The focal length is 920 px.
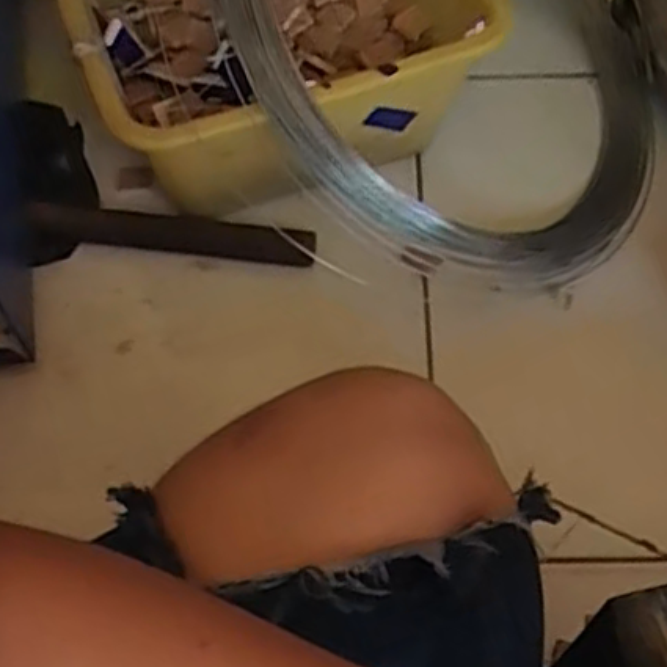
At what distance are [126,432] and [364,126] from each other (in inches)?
10.32

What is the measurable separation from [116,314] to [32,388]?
0.246 feet

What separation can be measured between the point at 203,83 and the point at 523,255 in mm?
252

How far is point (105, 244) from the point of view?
0.670 meters

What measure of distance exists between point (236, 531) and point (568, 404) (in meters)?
0.326

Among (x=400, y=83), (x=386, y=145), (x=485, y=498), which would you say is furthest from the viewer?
(x=386, y=145)

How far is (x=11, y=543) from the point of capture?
0.942ft

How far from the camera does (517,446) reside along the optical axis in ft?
2.057

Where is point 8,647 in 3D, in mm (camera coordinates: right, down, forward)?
(-96, 92, 260)

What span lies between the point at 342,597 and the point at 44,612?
0.130m

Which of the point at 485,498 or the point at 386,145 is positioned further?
the point at 386,145

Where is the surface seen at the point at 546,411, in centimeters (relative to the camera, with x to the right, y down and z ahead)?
(14.6, 5.5, 63.0)

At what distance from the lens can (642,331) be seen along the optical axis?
64.1 cm

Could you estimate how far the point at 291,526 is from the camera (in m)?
0.377

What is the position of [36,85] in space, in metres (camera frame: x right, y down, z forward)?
(-0.225, -0.185, 0.724)

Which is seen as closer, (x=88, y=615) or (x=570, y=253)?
(x=88, y=615)

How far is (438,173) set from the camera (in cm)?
71.3

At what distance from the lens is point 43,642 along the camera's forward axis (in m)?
0.263

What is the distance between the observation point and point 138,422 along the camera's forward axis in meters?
0.630

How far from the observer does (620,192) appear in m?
0.682

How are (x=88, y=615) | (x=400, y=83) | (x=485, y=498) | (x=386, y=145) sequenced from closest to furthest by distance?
1. (x=88, y=615)
2. (x=485, y=498)
3. (x=400, y=83)
4. (x=386, y=145)

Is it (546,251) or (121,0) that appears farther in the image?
(121,0)

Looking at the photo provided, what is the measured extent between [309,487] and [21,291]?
1.079ft
